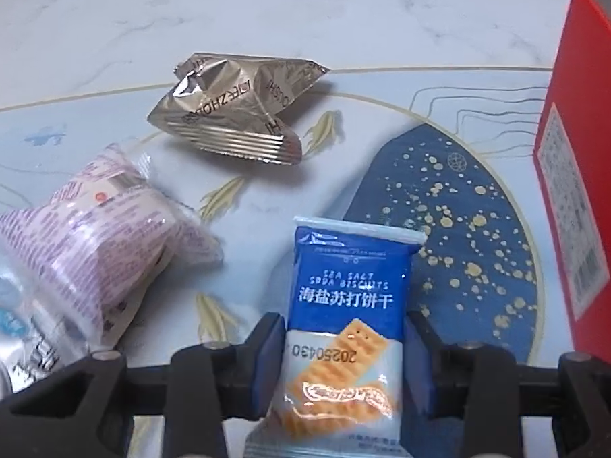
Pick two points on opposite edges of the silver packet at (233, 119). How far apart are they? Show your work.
True span ≈ 5.3 cm
Opposite edges: (227, 155), (244, 56)
Span in the image = √((244 - 227)² + (155 - 56)²) = 100 px
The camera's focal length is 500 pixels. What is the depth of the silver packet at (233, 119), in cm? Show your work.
Distance = focal length × true span / span in the image = 500 × 5.3 / 100 = 26.5 cm
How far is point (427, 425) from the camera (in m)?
0.173
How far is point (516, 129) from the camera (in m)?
0.283
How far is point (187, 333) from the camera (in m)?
0.210
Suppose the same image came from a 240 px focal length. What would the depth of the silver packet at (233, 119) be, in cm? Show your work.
Distance = focal length × true span / span in the image = 240 × 5.3 / 100 = 12.7 cm
